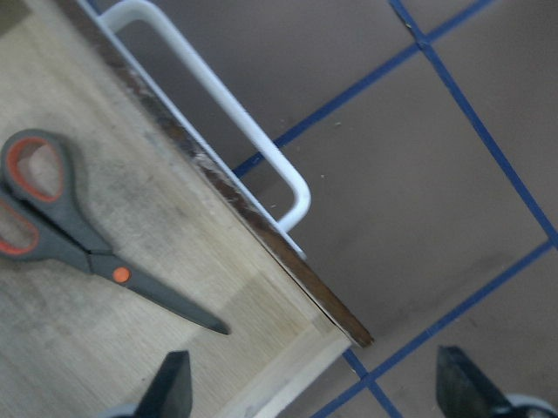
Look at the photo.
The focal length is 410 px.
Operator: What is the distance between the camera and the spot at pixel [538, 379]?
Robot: 41.4 centimeters.
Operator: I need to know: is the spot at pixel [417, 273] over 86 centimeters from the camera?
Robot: No.
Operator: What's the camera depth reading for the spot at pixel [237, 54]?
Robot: 38.3 centimeters.
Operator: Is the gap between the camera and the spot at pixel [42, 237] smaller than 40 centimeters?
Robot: Yes.
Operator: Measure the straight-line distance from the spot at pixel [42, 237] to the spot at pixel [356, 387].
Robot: 31.5 centimeters.
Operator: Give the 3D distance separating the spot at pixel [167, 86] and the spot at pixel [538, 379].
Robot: 47.3 centimeters.
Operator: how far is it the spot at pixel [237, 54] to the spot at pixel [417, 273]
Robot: 27.5 centimeters.
